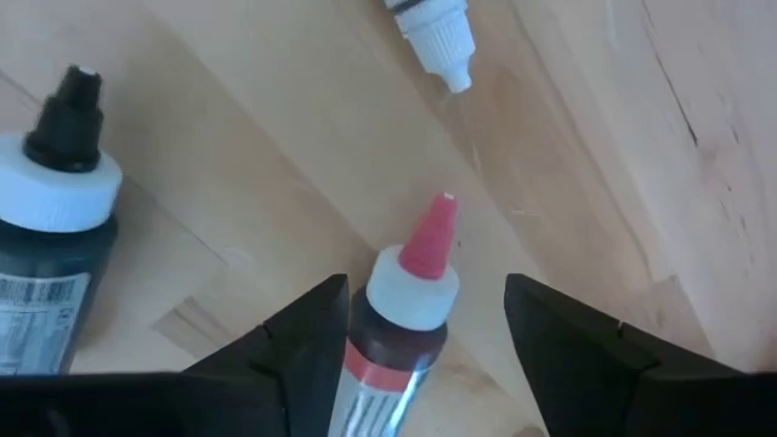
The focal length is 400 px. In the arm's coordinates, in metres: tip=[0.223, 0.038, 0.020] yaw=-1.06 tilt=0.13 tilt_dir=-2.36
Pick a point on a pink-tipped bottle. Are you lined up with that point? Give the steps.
Pink-tipped bottle: pixel (401, 318)
Where the gripper would land: (423, 265)
Error right in the image: about -0.007 m
Error up in the image: about -0.014 m
Image right, in the arm's axes = (cos(yaw), sin(yaw)) = (cos(-1.06), sin(-1.06)) = (0.489, -0.872)
Image up, in the arm's axes = (-sin(yaw), cos(yaw)) = (0.872, 0.489)
Move = error right * image right + error up * image up = -0.007 * (0.489, -0.872) + (-0.014) * (0.872, 0.489) = (-0.016, -0.001) m
Goal = tip + move = (0.223, 0.038) + (-0.016, -0.001) = (0.207, 0.037) m
Distance to move = sqrt((-0.016)^2 + (-0.001)^2) = 0.016 m
Lined up (within 0.02 m)? 0.016 < 0.02, so yes
